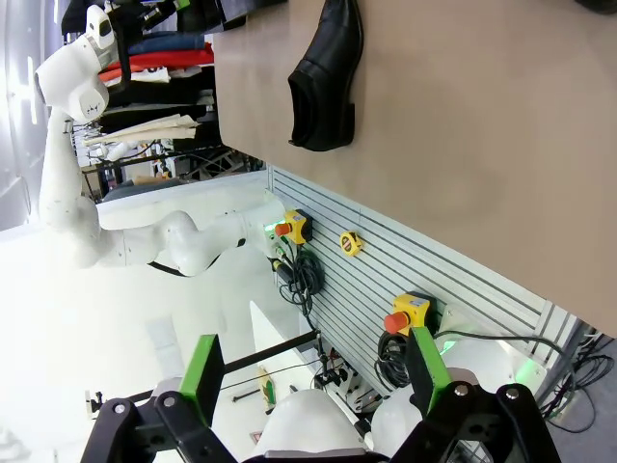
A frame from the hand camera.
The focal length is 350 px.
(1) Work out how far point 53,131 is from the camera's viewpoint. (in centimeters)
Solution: Close to 57.2 centimeters.
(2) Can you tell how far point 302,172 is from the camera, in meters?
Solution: Its depth is about 0.739 meters.
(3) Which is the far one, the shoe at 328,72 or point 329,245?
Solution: It would be point 329,245.
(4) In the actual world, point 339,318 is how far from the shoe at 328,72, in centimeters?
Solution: Around 74.9 centimeters.
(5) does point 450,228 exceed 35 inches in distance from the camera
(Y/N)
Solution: N
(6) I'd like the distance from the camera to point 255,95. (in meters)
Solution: 0.843 meters from the camera.
